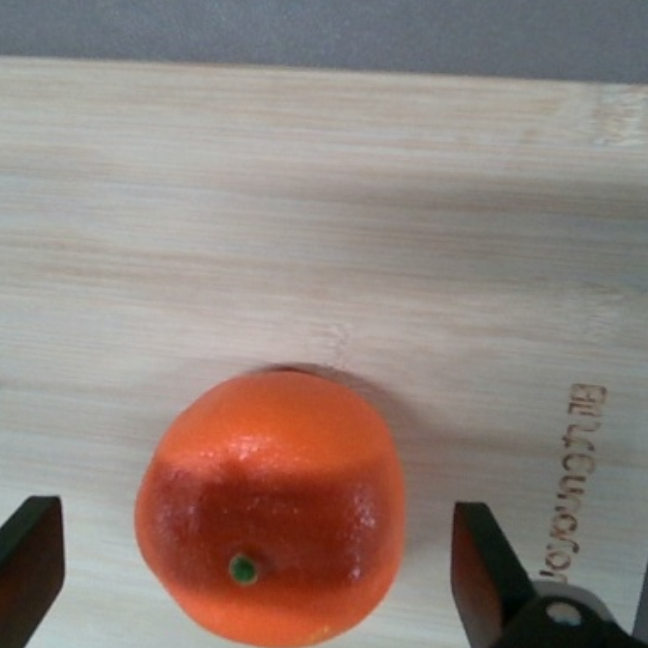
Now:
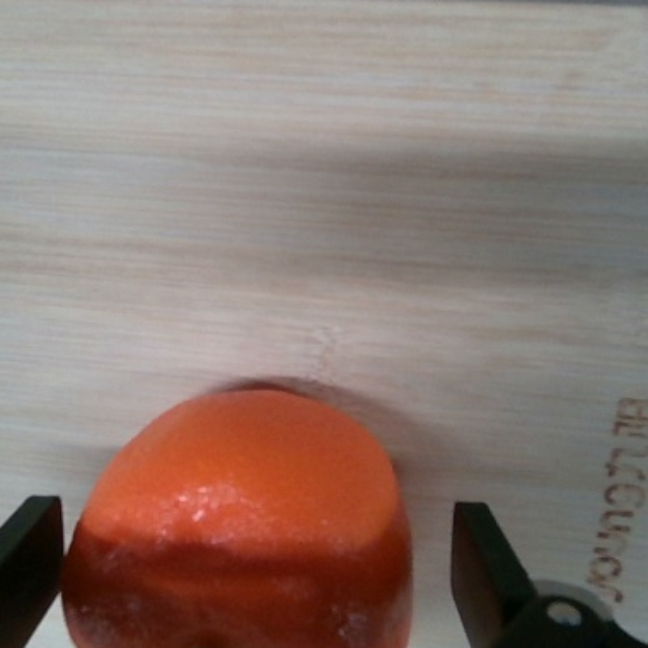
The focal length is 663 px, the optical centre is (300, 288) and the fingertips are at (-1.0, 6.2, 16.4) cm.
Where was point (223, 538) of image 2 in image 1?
[261, 472]
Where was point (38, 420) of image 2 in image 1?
[109, 396]
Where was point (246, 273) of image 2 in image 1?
[278, 281]
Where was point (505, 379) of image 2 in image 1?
[481, 367]
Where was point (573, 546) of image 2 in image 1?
[538, 505]
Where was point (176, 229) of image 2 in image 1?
[224, 245]
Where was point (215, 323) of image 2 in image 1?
[253, 319]
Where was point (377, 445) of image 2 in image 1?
[380, 419]
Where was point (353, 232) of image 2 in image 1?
[362, 250]
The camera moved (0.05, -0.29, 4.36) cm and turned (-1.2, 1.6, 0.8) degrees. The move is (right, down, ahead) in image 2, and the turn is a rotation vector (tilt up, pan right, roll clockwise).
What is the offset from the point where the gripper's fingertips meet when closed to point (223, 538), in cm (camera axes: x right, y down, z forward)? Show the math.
Same point in image 1: (261, 472)
Lens distortion: small
Corrected for the turn = (261, 472) rotated by (1.2, -1.6, -0.8) degrees = (245, 458)
Disparity in y = 458 - 538 = -80 px
Pixels from centre = 458 - 288 = 170 px
Depth = (focal length × move down - pixels from centre × move ahead) / disparity = (663 × (-0.29) - 170 × 4.36) / (-80) = (-192.27 - 741.2) / (-80) = -933.47 / (-80) = 11.7 cm
Right of the camera = (x - centre x) × depth / focal length = (223 - 300) × 11.7 / 663 = -1.4 cm
Down from the camera = (y - centre y) × depth / focal length = (538 - 288) × 11.7 / 663 = 4.4 cm
From the fingertips = (right, down, depth) - fingertips = (-1.4, 4.4, 11.7) - (-1.0, 6.2, 16.4) = (-0.4, -1.8, -4.7) cm
Would closing now pinch that exact spot? no
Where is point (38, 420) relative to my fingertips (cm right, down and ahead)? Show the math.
Same point in image 1: (109, 396)
Lens distortion: small
Corrected for the turn = (109, 396) rotated by (1.2, -1.6, -0.8) degrees = (91, 385)
Disparity in x = 91 - 38 = 53 px
Pixels from centre = 91 - 300 = -209 px
Depth = (focal length × move right - pixels from centre × move ahead) / disparity = (663 × 0.05 - (-209) × 4.36) / 53 = (33.15 - (-911.24)) / 53 = 944.39 / 53 = 17.8 cm
Right of the camera = (x - centre x) × depth / focal length = (38 - 300) × 17.8 / 663 = -7.0 cm
Down from the camera = (y - centre y) × depth / focal length = (420 - 288) × 17.8 / 663 = 3.5 cm
From the fingertips = (right, down, depth) - fingertips = (-7.0, 3.5, 17.8) - (-1.0, 6.2, 16.4) = (-6.0, -2.7, 1.4) cm
Would closing now pinch that exact spot? no
